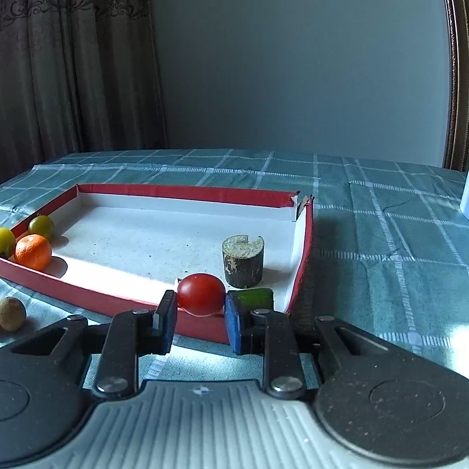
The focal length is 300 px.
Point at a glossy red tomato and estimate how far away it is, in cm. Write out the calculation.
Location: (201, 293)
Edges: (201, 273), (201, 316)
Size in the image = 316 - 273 = 43 px
Actual size ≈ 2.1 cm
Depth = focal length * actual size / size in the image = 300 * 2.1 / 43 = 14.7 cm
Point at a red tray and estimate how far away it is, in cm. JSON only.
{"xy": [108, 299], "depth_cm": 20.5}
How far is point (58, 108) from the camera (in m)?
0.88
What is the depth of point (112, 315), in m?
0.22
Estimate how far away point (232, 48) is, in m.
1.03
